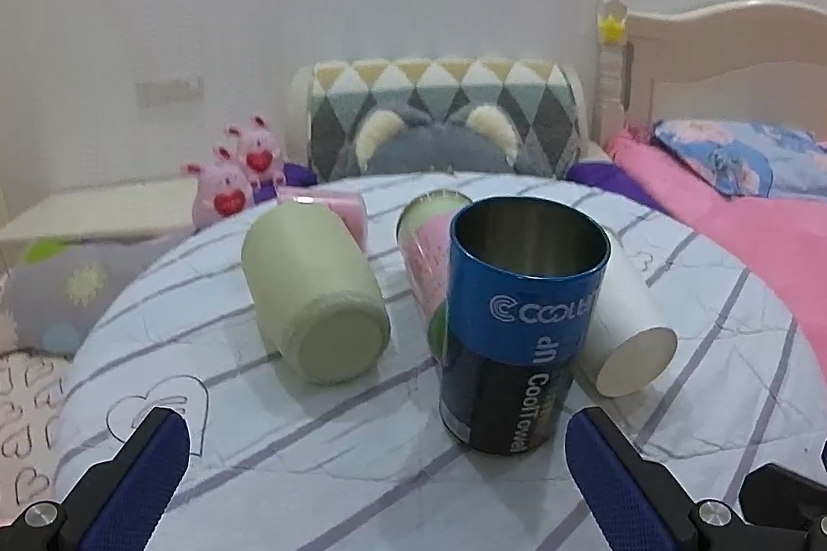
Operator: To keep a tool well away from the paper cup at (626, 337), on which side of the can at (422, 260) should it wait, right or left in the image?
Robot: Left
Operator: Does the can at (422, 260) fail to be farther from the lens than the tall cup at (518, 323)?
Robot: No
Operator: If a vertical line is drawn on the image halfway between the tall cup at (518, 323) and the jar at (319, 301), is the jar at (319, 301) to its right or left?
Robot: Left
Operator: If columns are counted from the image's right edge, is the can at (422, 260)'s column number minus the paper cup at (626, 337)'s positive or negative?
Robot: Positive
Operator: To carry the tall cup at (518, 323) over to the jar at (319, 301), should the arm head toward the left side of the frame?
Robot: Yes
